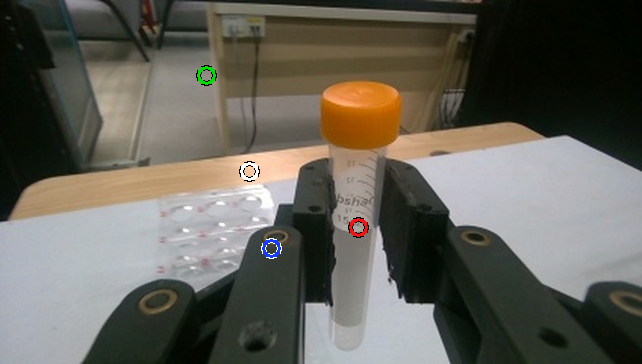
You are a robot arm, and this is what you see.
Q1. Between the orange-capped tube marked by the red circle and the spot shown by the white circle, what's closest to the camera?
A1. The orange-capped tube marked by the red circle

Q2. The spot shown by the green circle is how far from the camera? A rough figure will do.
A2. 2721 mm

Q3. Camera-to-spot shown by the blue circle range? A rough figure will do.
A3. 67 mm

